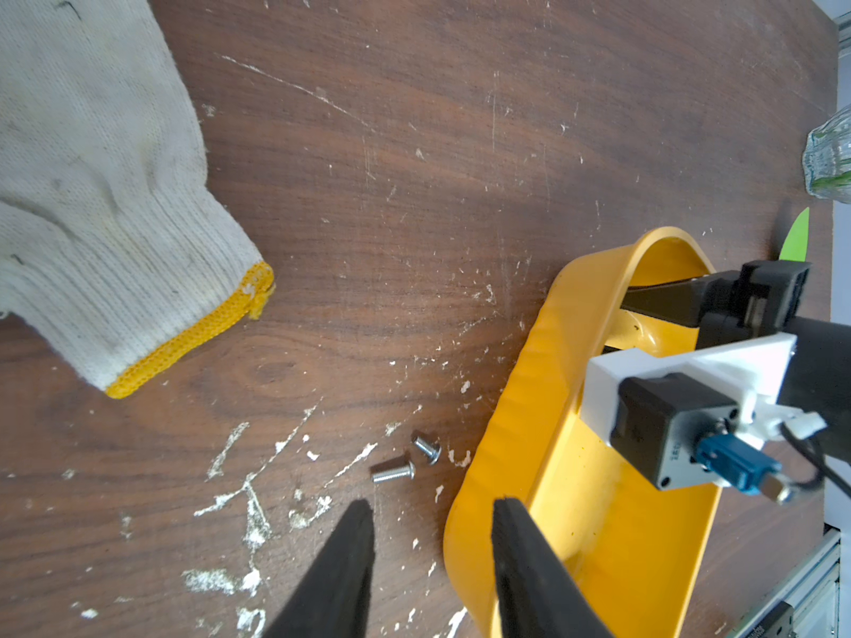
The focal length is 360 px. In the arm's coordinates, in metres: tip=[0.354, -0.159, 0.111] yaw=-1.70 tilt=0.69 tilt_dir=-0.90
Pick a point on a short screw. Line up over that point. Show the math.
Short screw: at (405, 470)
Spot straight below the gripper: (332, 423)
Gap right in the image ≈ 0.039 m
Gap up in the image ≈ -0.028 m
Image right, in the arm's axes = (cos(yaw), sin(yaw)) = (cos(-1.70), sin(-1.70)) = (-0.129, -0.992)
Image up, in the arm's axes = (-sin(yaw), cos(yaw)) = (0.992, -0.129)
Move = gap right × image right + gap up × image up = 0.039 × (-0.129, -0.992) + (-0.028) × (0.992, -0.129) = (-0.033, -0.035) m
Target = tip + move = (0.354, -0.159) + (-0.033, -0.035) = (0.321, -0.194) m
Length of the move = √((-0.033)² + (-0.035)²) = 0.048 m
Lined up already (within 0.02 m)? 0.048 ≥ 0.02, so no
